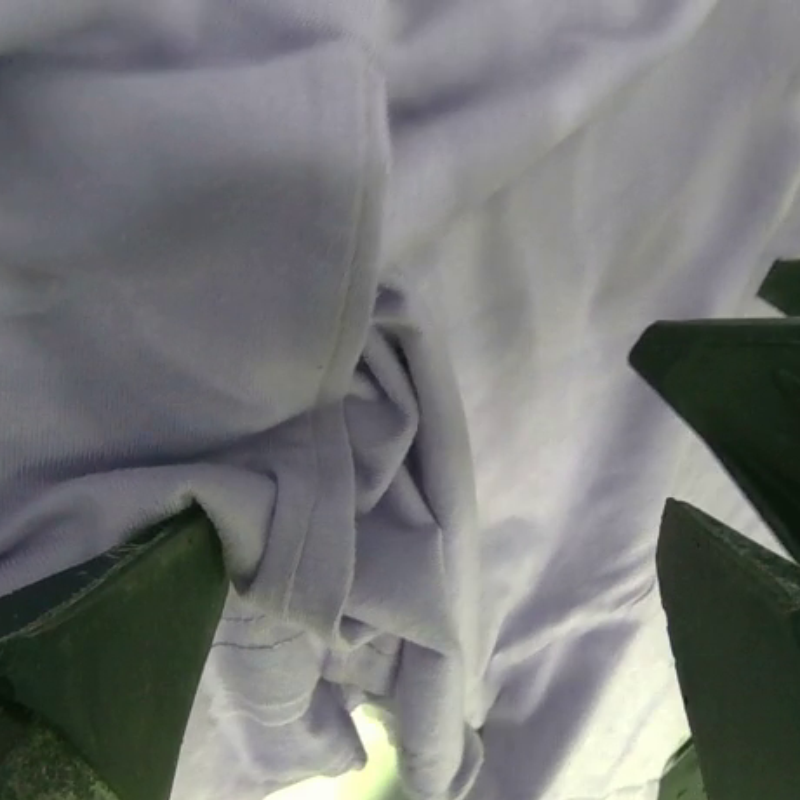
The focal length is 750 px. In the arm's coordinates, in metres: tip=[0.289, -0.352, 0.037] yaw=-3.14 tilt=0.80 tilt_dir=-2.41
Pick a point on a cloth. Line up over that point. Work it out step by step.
Cloth: at (146, 256)
Going straight down, the gripper lands at: (385, 477)
Offset right in the image ~ -0.044 m
Offset up in the image ~ 0.052 m
Image right, in the arm's axes = (cos(yaw), sin(yaw)) = (cos(-3.14), sin(-3.14)) = (-1.000, -0.002)
Image up, in the arm's axes = (-sin(yaw), cos(yaw)) = (0.002, -1.000)
Move = offset right * image right + offset up * image up = -0.044 * (-1.000, -0.002) + 0.052 * (0.002, -1.000) = (0.044, -0.052) m
Target = tip + move = (0.289, -0.352) + (0.044, -0.052) = (0.333, -0.404) m
Length of the move = sqrt(0.044**2 + (-0.052)**2) = 0.068 m
Already lined up (within 0.02 m)? 0.068 >= 0.02, so no
